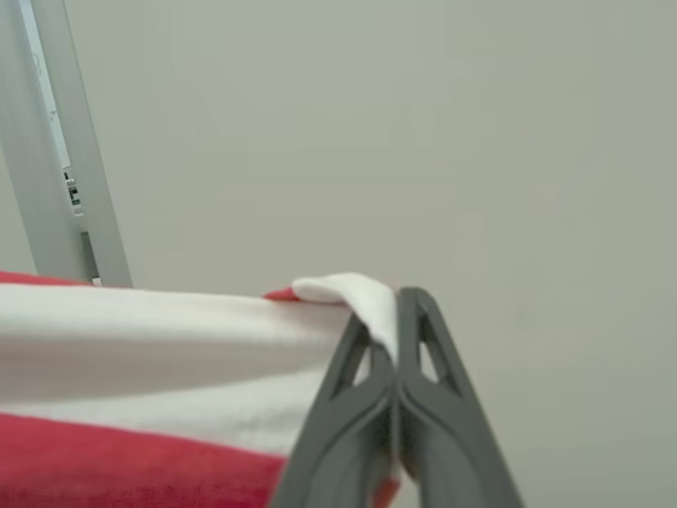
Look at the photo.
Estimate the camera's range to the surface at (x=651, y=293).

around 462mm

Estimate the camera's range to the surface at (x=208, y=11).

around 480mm

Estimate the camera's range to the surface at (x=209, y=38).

around 483mm

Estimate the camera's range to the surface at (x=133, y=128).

around 503mm

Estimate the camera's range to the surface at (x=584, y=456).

around 490mm

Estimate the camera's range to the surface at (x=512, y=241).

around 471mm

